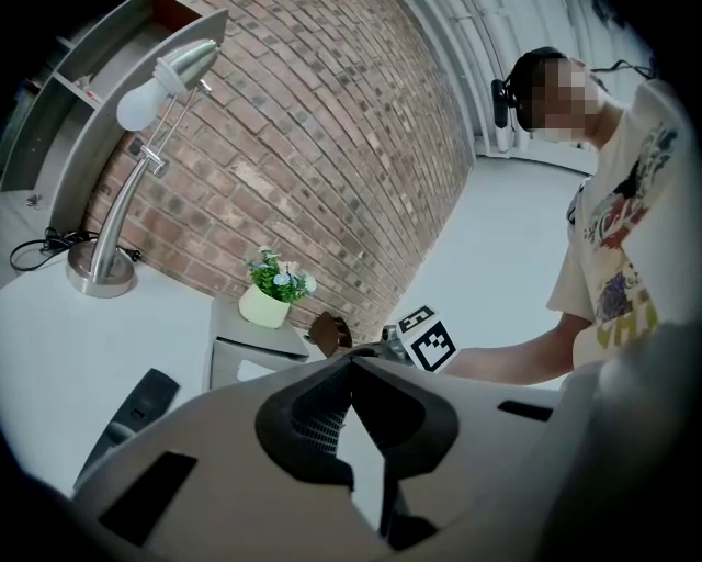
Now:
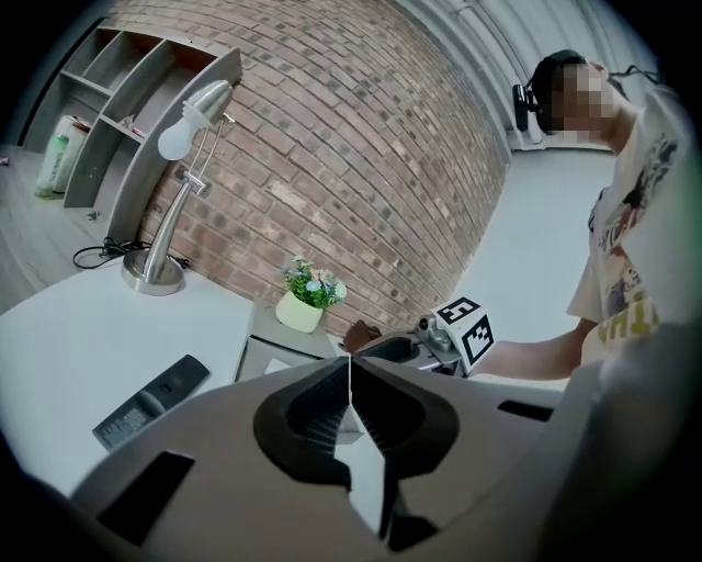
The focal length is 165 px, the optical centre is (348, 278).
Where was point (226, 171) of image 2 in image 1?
[187, 148]
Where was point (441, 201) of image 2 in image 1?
[407, 197]
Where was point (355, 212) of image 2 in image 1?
[324, 201]
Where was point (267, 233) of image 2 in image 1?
[228, 219]
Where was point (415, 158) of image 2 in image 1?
[387, 153]
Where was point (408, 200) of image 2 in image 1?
[376, 193]
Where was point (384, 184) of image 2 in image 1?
[355, 176]
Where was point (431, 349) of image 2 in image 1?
moved
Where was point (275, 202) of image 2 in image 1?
[239, 185]
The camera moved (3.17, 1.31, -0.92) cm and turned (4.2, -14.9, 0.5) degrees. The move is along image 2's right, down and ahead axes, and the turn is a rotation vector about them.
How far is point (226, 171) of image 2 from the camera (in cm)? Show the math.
In image 1: (187, 148)
Lens distortion: too large to triangulate
Estimated depth: about 36.0 cm
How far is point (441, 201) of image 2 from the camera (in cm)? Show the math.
In image 1: (407, 197)
Lens distortion: too large to triangulate
Estimated depth: about 69.1 cm
